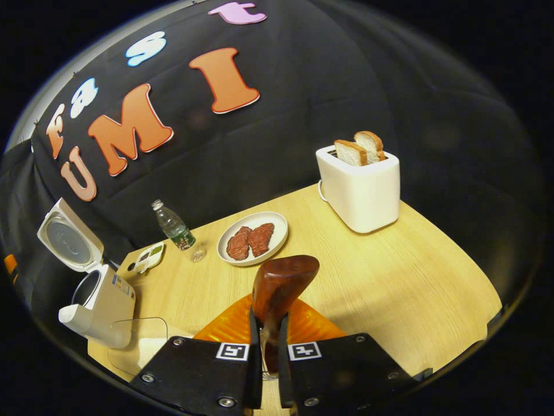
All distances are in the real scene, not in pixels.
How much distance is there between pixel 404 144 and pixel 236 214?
0.703 metres

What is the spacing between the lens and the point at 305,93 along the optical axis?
49.0cm

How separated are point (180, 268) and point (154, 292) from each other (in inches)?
5.01

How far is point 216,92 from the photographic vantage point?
1.500 feet

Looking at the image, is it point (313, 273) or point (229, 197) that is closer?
point (313, 273)

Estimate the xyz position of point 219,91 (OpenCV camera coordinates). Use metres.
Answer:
(-0.177, -0.426, 0.457)

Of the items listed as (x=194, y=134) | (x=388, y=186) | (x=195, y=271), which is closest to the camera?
(x=388, y=186)

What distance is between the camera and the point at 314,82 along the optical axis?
46.7 centimetres

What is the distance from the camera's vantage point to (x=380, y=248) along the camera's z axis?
30.7 cm

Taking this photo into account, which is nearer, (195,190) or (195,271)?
(195,271)

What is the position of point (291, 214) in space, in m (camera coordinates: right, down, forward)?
(0.043, 0.020, 0.532)

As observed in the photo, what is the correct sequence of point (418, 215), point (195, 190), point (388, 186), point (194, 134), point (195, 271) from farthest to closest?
1. point (195, 190)
2. point (194, 134)
3. point (195, 271)
4. point (418, 215)
5. point (388, 186)

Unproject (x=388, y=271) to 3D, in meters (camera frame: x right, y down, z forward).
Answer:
(0.192, 0.120, 0.256)

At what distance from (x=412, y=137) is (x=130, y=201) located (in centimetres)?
113.5

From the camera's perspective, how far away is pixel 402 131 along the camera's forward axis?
502 millimetres

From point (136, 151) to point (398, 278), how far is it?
84.8 cm

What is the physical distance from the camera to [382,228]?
34.6cm

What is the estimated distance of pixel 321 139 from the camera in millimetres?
582

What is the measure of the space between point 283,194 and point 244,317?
23.74 inches

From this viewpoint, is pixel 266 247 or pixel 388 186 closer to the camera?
pixel 388 186

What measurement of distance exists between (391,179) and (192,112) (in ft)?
1.950

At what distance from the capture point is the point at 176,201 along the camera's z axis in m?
0.644

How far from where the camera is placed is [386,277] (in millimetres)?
249
